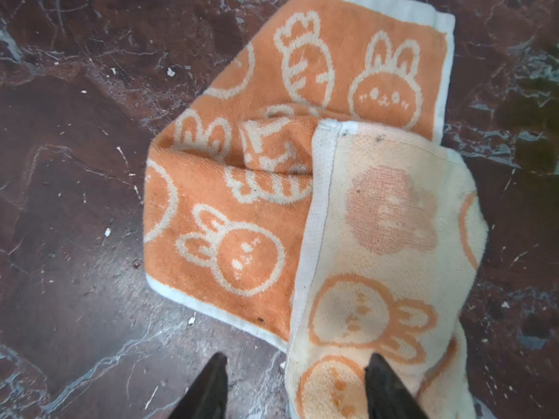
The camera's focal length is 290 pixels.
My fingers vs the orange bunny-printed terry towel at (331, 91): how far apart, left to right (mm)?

Just about 28 mm to the right.

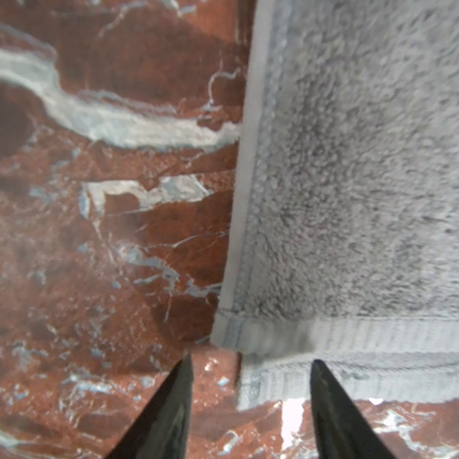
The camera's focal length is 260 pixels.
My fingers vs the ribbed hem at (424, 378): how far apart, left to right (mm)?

Just about 76 mm to the right.

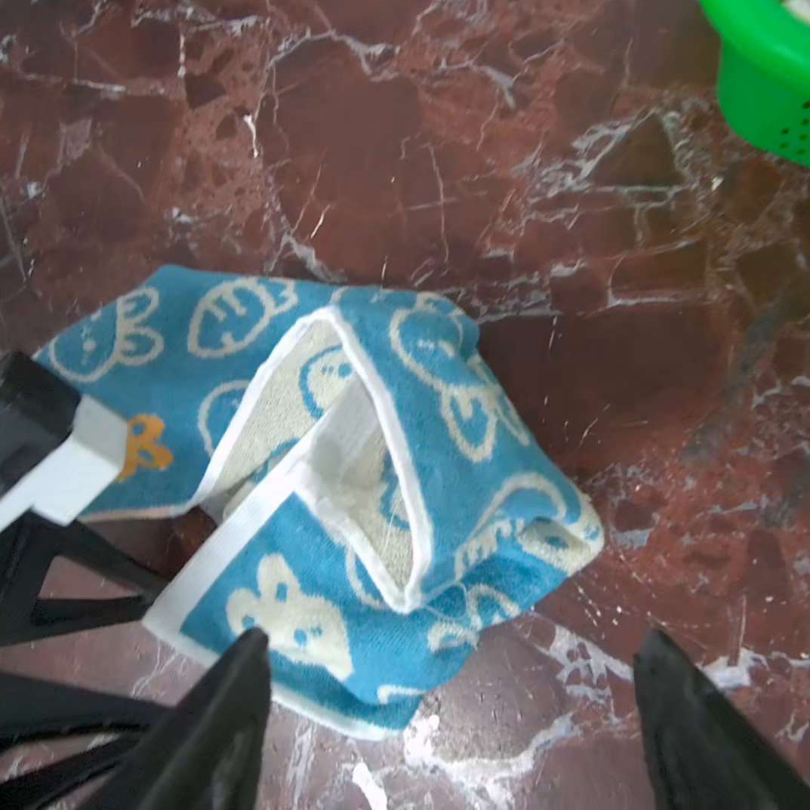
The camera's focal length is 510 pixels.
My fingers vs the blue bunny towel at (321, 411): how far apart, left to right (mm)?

Just about 57 mm to the left.

